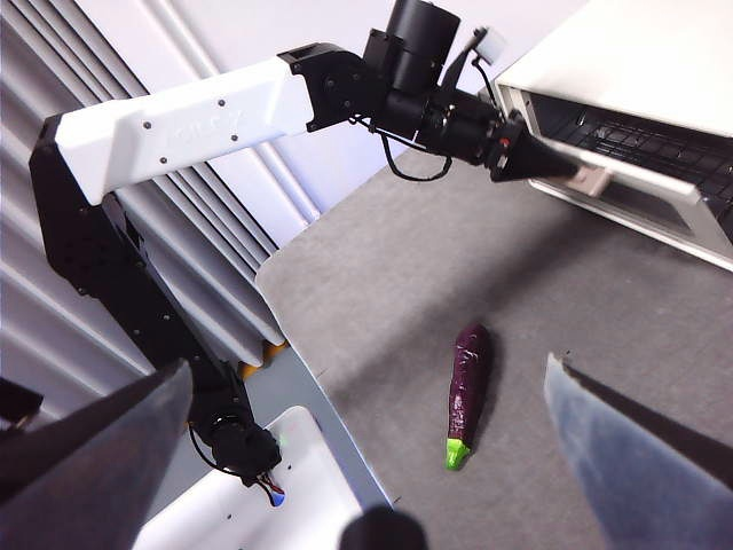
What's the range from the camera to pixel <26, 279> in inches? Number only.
54.9
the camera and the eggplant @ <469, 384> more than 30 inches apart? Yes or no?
no
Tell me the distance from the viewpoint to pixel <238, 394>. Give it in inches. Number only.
23.2
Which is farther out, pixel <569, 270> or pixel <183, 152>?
pixel <569, 270>
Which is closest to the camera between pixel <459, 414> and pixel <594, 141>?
pixel <459, 414>
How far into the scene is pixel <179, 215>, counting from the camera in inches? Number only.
58.8
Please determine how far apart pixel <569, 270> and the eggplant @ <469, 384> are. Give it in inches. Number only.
8.0
